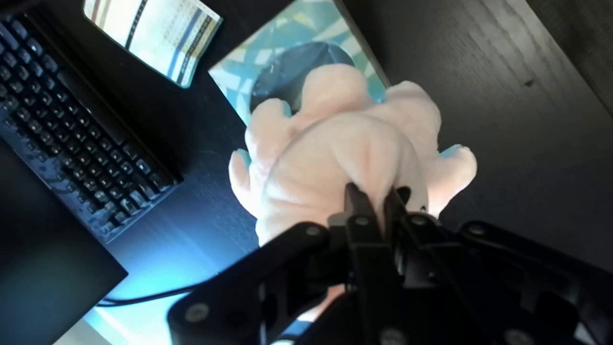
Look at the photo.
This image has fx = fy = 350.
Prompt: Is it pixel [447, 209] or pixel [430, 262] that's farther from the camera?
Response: Pixel [447, 209]

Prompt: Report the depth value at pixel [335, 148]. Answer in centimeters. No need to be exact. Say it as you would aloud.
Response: Sixteen centimetres

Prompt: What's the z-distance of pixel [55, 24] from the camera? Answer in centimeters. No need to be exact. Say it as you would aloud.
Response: Forty-three centimetres

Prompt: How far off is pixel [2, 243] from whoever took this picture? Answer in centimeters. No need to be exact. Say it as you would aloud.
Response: Thirty-five centimetres

